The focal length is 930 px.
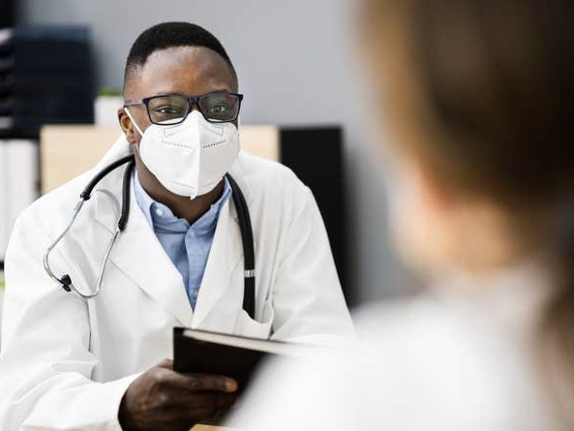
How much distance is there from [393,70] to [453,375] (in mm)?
189

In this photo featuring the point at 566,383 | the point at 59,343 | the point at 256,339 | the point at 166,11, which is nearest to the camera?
the point at 566,383

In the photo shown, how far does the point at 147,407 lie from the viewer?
1.27m

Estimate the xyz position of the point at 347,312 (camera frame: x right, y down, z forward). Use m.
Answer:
(0.11, 0.18, 1.70)

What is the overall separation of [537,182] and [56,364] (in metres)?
1.05

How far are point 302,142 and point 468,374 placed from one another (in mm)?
2414

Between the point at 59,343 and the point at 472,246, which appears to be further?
the point at 59,343

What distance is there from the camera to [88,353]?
1490mm

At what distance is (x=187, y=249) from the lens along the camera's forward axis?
164 cm

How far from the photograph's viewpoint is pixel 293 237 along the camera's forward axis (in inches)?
67.4

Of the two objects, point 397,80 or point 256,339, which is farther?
point 256,339

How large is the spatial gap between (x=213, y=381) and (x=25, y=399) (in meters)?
0.38

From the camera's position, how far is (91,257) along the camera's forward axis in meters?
1.56

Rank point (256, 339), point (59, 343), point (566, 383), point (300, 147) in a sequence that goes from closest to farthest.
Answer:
point (566, 383)
point (256, 339)
point (59, 343)
point (300, 147)

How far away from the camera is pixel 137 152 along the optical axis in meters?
1.66

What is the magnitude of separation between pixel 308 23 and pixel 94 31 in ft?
3.41

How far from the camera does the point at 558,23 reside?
496mm

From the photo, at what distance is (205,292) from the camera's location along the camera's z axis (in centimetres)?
158

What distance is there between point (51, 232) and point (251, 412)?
96 cm

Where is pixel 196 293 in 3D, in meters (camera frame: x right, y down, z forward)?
(-0.16, 0.14, 1.61)

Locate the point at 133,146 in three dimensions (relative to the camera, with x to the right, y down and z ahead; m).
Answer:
(-0.29, -0.13, 1.74)

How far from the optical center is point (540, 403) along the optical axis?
0.54m

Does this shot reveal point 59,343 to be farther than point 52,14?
No
